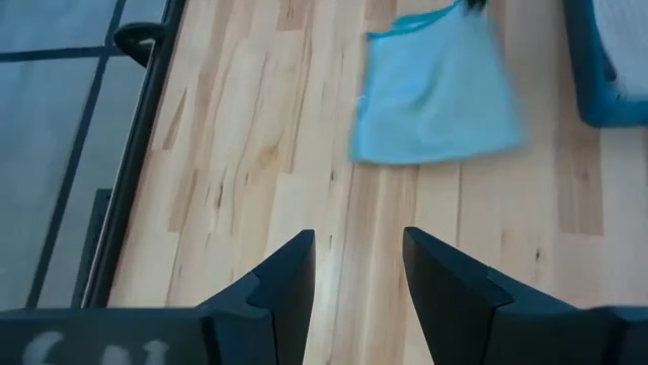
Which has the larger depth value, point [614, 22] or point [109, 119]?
point [109, 119]

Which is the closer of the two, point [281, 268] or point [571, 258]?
point [281, 268]

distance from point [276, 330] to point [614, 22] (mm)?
422

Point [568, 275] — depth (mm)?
312

